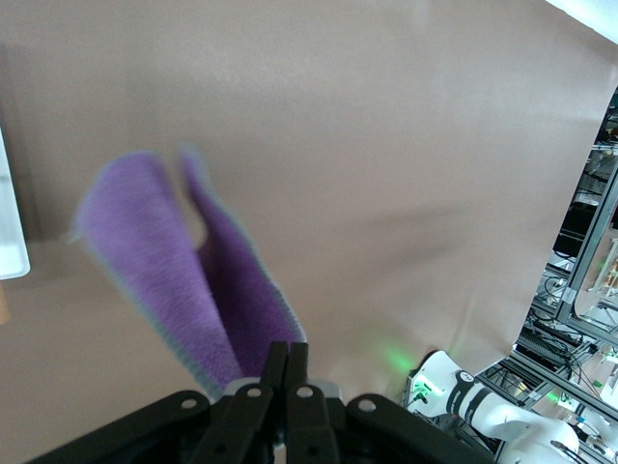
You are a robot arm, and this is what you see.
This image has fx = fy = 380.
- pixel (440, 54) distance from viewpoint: 70.1 centimetres
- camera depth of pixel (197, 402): 11.1 centimetres
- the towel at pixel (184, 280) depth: 18.7 centimetres
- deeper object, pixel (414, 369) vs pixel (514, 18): pixel (414, 369)
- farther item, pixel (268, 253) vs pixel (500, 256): pixel (500, 256)
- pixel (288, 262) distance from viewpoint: 65.3 centimetres
